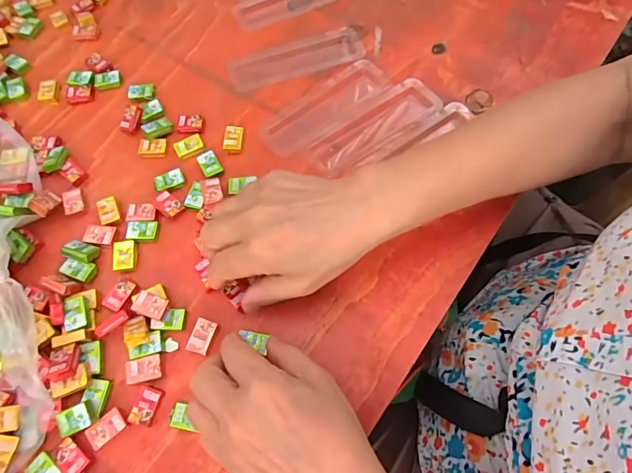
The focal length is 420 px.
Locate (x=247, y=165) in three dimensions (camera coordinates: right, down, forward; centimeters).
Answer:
(-6.3, -6.5, 38.4)

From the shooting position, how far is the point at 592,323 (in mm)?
238

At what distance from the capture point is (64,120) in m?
0.415

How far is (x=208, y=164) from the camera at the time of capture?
0.382 meters

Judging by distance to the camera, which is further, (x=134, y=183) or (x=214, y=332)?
(x=134, y=183)

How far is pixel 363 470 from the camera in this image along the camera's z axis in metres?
0.231

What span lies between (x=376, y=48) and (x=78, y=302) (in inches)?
14.58

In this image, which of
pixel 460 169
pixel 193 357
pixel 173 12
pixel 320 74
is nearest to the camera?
pixel 460 169

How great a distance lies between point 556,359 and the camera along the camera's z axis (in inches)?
9.57

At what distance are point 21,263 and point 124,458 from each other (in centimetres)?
18.3

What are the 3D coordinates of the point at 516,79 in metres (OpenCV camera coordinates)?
(0.196, -0.154, 0.418)

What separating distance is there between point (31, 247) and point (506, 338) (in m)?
0.398

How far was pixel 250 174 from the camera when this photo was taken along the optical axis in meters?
0.378

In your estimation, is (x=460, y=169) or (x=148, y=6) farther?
(x=148, y=6)

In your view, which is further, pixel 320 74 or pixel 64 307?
pixel 320 74

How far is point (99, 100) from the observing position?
42.7cm

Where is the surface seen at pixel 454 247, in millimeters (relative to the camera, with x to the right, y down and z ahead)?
(116, 9, 353)

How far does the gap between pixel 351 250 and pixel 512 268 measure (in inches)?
10.48

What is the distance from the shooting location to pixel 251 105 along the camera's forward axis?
0.419m

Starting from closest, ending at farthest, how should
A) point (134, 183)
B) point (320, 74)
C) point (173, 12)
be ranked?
1. point (134, 183)
2. point (320, 74)
3. point (173, 12)

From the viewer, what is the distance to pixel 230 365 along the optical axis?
0.267 m

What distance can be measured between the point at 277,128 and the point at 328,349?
0.211 meters

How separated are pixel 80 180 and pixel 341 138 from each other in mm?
244
